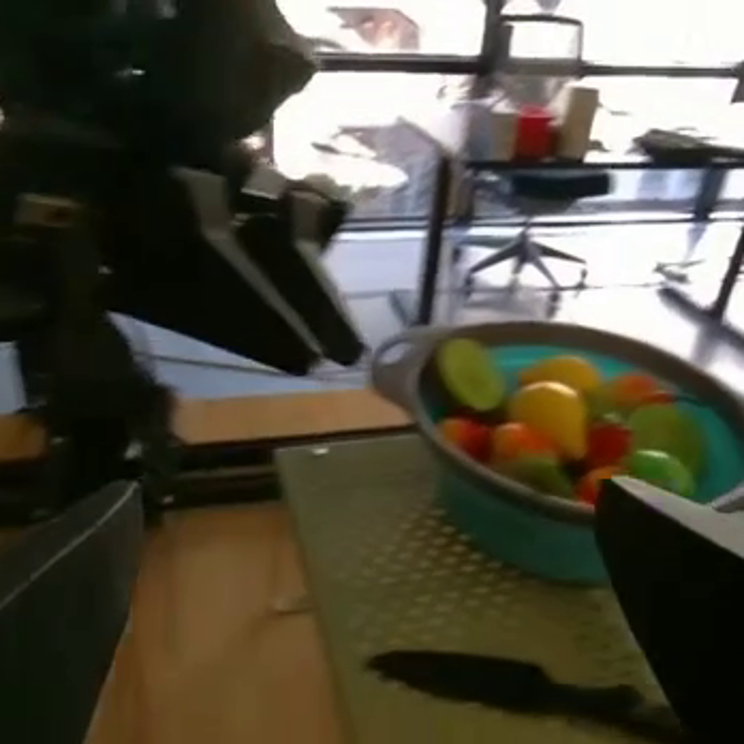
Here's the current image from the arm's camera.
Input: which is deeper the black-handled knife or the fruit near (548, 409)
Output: The fruit
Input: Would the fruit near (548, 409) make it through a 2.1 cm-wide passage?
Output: No
